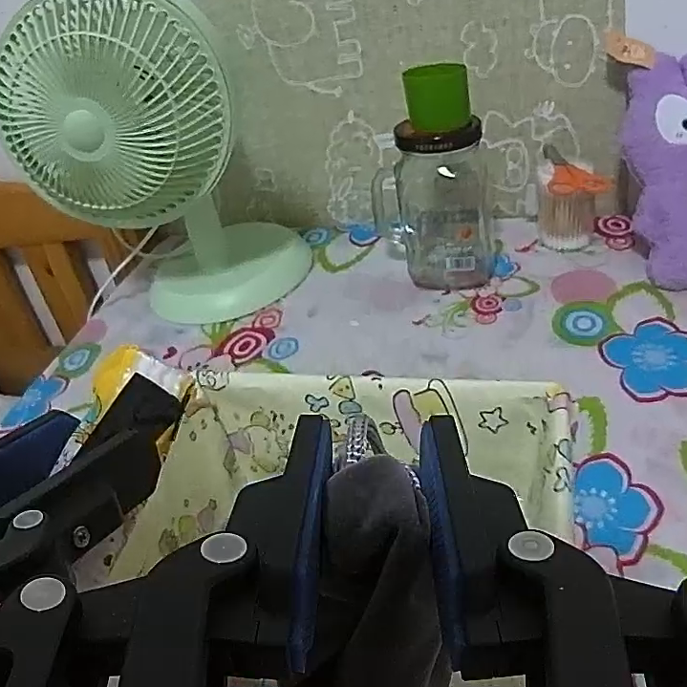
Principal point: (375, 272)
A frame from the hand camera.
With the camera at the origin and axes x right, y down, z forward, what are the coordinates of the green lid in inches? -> (2.0, -6.0, 16.9)
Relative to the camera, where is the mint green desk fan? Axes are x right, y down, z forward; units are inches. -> (-7.3, -5.5, 14.6)
